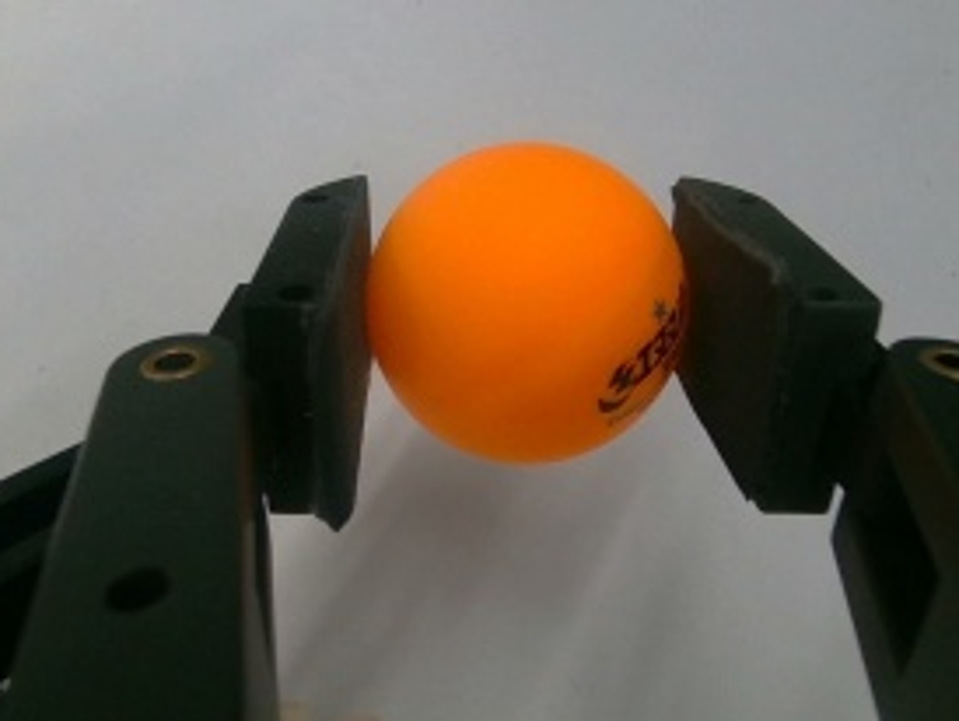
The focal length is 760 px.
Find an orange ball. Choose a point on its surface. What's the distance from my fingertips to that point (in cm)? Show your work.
Where the fingertips would meet: at (505, 275), depth: about 10.8 cm
Orange ball: at (526, 264), depth: about 8.0 cm
Forward = object depth - fingertip depth = 8.0 - 10.8 = -2.8 cm
Right of the fingertips: about 0.1 cm
Down from the fingertips: about 0.0 cm
Straight-line distance = sqrt(forward^2 + right^2 + down^2) = sqrt((-2.8)^2 + 0.1^2 + 0.0^2) = 2.8 cm
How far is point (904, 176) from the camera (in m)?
0.20
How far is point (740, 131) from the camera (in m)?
0.20
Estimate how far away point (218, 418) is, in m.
0.07
